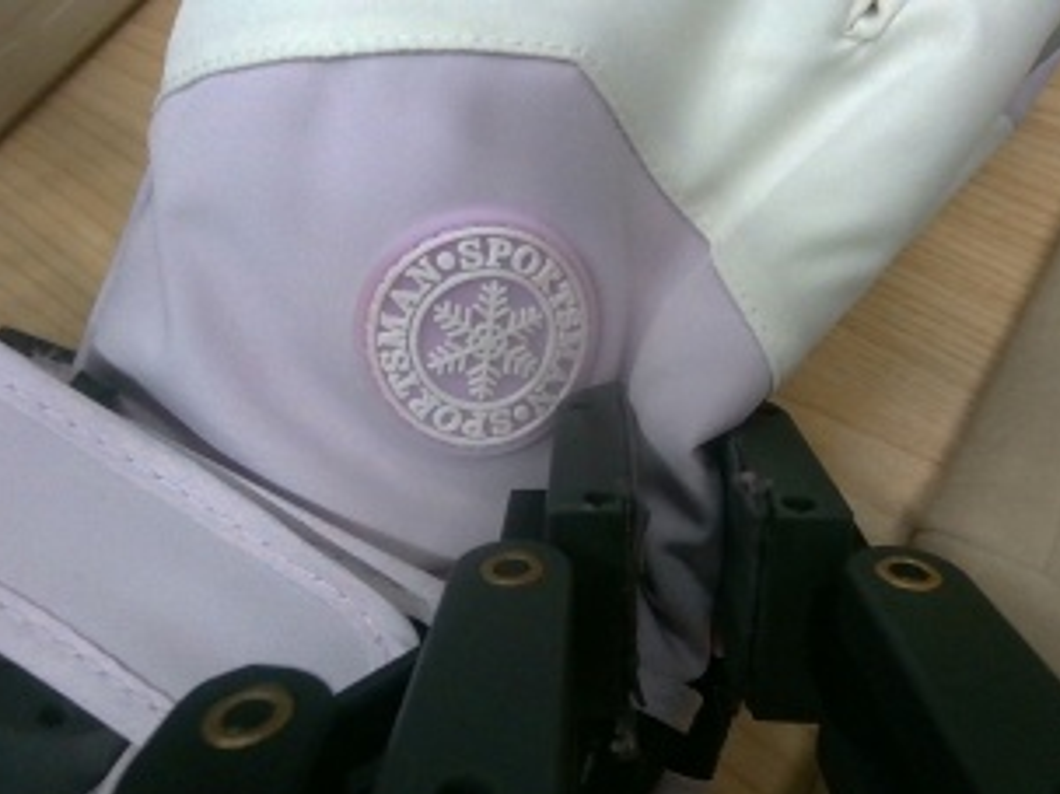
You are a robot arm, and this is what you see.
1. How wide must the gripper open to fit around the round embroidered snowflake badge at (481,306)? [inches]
roughly 1.0 in
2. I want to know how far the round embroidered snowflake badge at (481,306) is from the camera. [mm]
roughly 87 mm
